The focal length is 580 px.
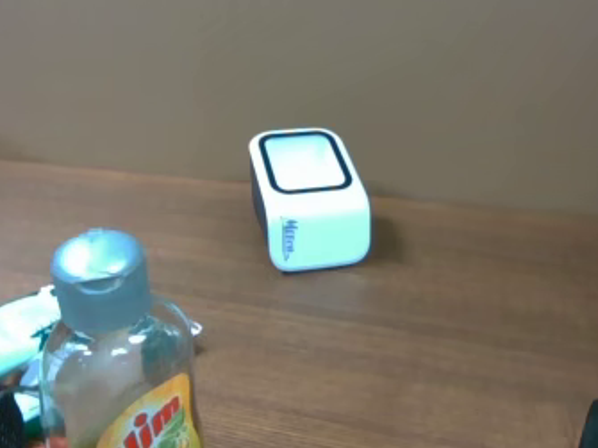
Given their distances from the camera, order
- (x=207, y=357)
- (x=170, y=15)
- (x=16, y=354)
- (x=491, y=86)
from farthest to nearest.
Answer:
(x=170, y=15)
(x=491, y=86)
(x=207, y=357)
(x=16, y=354)

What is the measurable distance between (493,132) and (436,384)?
30.1 centimetres

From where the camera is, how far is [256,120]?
2.078 feet

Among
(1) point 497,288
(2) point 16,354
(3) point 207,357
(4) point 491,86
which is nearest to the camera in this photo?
(2) point 16,354

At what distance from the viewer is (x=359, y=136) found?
0.614 meters

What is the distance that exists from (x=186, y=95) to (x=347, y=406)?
41.1 centimetres

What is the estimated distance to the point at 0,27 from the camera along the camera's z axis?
65.8 cm

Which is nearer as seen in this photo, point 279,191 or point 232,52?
point 279,191

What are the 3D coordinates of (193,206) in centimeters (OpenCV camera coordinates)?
(-11.1, -1.9, 61.5)

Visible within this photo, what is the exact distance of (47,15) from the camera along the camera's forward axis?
2.087 feet

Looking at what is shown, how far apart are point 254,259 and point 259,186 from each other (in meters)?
0.066

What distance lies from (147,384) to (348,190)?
0.319 m

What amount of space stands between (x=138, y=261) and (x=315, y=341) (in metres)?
0.237

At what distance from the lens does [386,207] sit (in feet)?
2.017

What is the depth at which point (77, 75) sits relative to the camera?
2.170ft

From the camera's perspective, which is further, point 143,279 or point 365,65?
point 365,65

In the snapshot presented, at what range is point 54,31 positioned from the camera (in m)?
0.643

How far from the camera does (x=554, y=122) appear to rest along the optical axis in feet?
1.833

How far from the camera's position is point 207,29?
0.599m

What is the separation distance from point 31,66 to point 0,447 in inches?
26.65

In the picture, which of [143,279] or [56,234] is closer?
[143,279]

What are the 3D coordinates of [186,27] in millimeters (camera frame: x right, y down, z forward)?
(-118, -206, 604)

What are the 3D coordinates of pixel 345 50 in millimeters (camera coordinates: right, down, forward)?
(47, -173, 576)
